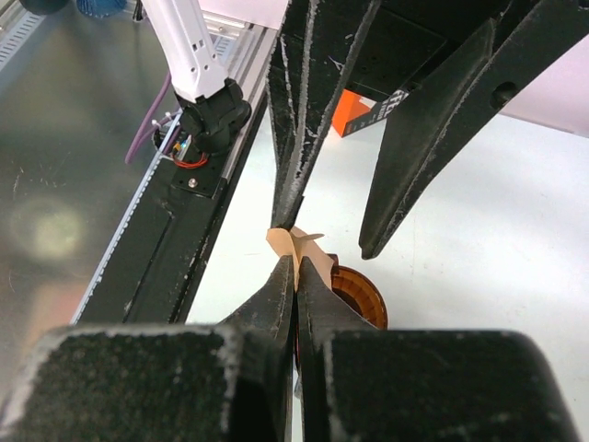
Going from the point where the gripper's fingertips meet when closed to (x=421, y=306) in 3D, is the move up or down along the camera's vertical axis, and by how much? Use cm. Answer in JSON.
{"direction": "down", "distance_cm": 10.8}

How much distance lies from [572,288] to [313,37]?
65.9 centimetres

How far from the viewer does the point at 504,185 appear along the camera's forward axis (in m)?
0.645

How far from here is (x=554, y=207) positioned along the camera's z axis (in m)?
0.636

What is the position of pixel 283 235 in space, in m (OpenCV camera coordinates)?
(-0.006, 0.005, 0.137)

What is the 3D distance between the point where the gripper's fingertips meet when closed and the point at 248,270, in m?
0.401

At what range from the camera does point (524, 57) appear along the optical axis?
0.111m

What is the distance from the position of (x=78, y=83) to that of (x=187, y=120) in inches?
11.96

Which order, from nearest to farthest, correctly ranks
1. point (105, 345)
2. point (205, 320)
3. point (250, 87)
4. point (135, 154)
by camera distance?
point (105, 345), point (205, 320), point (135, 154), point (250, 87)

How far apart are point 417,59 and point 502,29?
37 mm

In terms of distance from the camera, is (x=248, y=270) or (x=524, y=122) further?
(x=524, y=122)

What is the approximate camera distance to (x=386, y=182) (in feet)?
0.481

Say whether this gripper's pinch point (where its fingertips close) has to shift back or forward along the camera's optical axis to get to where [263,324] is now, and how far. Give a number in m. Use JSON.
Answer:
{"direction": "back", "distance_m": 0.070}

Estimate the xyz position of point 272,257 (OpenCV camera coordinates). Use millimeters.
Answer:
(-39, 52, 552)

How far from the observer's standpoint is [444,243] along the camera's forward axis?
0.586m

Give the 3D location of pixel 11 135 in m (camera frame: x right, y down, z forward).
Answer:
(-0.481, -0.146, 0.595)

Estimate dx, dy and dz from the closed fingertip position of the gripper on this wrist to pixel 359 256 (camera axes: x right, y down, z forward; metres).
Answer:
(0.096, 0.035, 0.413)

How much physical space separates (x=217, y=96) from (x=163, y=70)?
27.0 centimetres

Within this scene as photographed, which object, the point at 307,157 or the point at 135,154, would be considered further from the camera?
the point at 135,154

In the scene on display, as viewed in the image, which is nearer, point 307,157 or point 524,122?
point 307,157

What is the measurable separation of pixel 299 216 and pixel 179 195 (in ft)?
0.644

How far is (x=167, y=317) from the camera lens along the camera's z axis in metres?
0.501

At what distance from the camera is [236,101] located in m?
0.519

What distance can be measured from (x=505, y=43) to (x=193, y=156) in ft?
1.800

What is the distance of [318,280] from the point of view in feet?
0.372

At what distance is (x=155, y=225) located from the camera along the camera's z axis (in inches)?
21.76

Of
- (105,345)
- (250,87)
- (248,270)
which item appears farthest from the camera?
(250,87)
